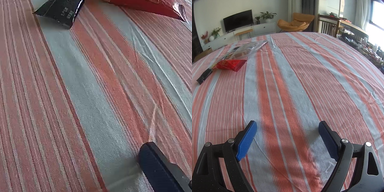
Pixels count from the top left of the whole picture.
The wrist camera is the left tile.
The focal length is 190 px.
Give the 3D distance separating pixel [52, 75] and the striped desk @ [26, 93]. Answer: About 0.026 meters, straight-line.
Give the 3D distance separating pixel [127, 149] and pixel [176, 130]. Answer: About 0.044 meters, straight-line.
Give the 3D distance separating pixel [144, 80] and pixel [170, 32]. Answer: About 0.098 meters, straight-line.
Give the 3D distance separating pixel [77, 150] and pixel [96, 96]. Answer: About 0.043 meters, straight-line.
In this image, is pixel [170, 32] over 0.1 meters away from the camera? True or false? Answer: True
